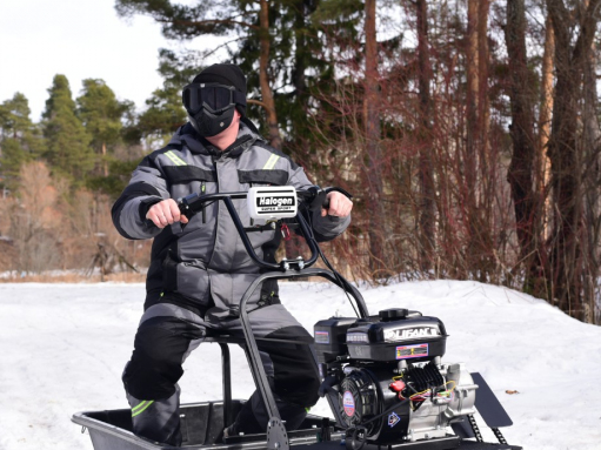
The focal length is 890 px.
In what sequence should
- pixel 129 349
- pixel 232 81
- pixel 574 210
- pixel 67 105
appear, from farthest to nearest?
pixel 67 105, pixel 574 210, pixel 129 349, pixel 232 81

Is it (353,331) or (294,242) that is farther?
(294,242)

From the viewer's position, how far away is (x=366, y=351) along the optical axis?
9.27 ft

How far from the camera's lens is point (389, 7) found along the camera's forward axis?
56.3ft

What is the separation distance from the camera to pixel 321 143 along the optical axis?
1336 cm

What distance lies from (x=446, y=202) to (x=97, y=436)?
723 cm

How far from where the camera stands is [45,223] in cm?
5269

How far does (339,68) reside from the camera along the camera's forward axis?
44.0 ft

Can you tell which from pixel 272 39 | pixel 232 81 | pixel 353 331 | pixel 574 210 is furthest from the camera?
pixel 272 39

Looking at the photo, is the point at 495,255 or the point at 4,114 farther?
the point at 4,114

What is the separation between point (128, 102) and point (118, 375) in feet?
65.7

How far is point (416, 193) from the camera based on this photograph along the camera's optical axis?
36.6ft

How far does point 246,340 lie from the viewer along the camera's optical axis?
325cm

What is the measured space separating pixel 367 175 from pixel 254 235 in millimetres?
8067

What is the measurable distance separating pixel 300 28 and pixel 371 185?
408 inches

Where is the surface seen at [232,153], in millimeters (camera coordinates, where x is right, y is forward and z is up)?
(-295, 3878, 309)

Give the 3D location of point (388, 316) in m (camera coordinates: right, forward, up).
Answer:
(0.29, 2.89, -0.30)

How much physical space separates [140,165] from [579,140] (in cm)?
766

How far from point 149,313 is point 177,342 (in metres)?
0.18

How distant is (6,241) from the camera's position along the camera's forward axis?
58903mm

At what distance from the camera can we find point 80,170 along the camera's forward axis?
61.6 m

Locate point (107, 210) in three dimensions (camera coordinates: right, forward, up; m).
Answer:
(-11.67, 54.06, 0.84)

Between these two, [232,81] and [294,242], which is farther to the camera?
[294,242]
